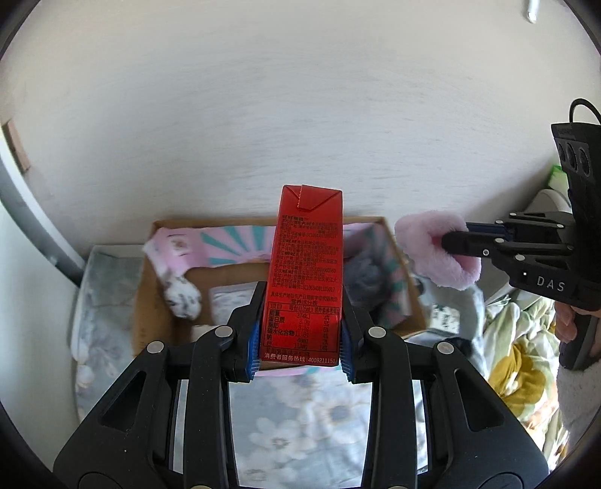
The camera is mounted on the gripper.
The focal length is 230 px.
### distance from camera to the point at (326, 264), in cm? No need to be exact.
around 10 centimetres

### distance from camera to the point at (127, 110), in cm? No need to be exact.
around 15 centimetres

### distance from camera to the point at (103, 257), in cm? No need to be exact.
around 30 centimetres

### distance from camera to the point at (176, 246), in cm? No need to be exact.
around 28 centimetres

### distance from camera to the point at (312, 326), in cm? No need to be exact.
around 9 centimetres

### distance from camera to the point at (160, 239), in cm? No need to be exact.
around 25 centimetres

